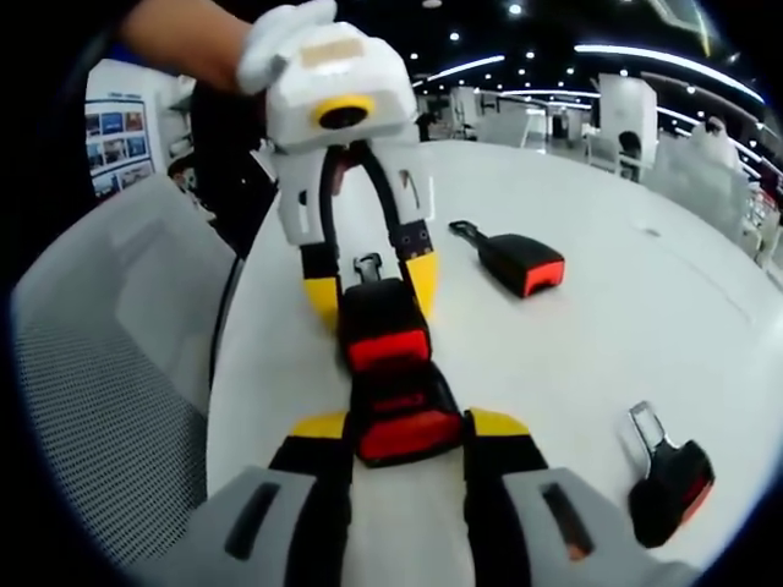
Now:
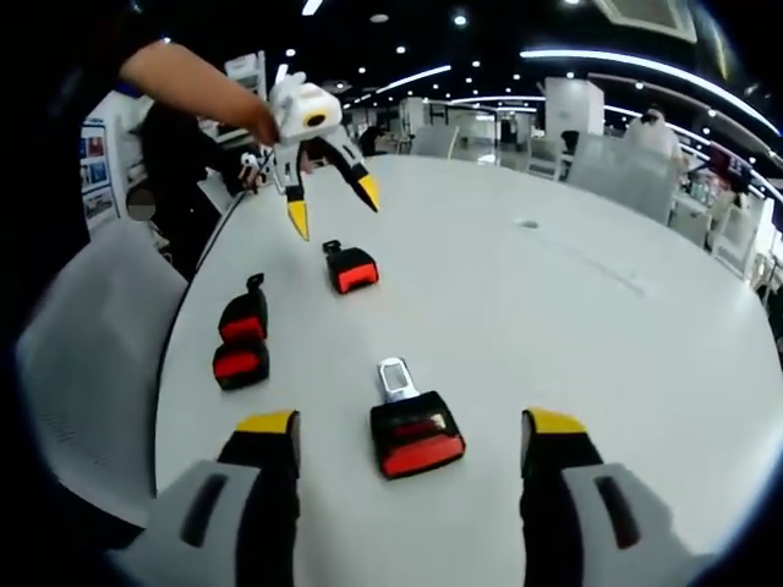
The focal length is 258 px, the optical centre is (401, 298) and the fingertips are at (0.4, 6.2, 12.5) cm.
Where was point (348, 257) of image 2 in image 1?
[526, 250]
